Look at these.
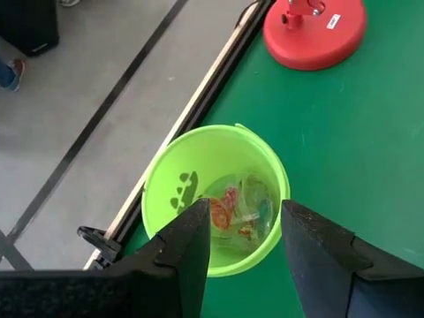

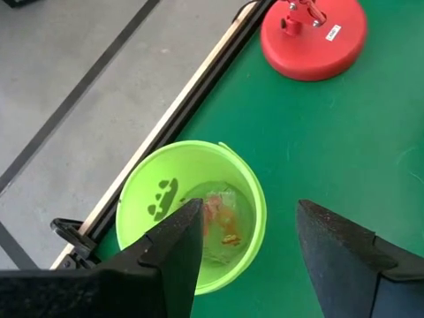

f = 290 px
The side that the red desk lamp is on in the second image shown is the right.
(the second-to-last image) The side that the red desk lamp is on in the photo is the right.
